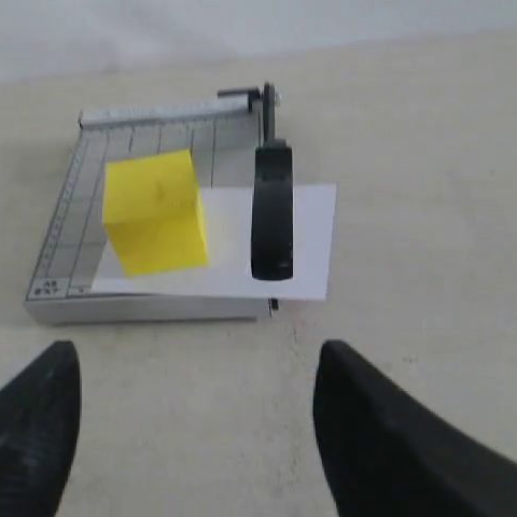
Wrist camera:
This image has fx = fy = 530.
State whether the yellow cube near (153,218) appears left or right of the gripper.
Left.
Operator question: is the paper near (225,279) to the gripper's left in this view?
No.
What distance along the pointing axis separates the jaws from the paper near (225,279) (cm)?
22.9 cm.
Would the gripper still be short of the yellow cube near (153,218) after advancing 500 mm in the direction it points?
No.
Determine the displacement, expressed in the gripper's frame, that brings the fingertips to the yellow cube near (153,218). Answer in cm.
Left 2.7 cm, then down 3.4 cm, then forward 21.5 cm.
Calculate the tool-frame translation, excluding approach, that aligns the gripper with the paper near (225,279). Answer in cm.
Right 2.0 cm, then down 8.3 cm.
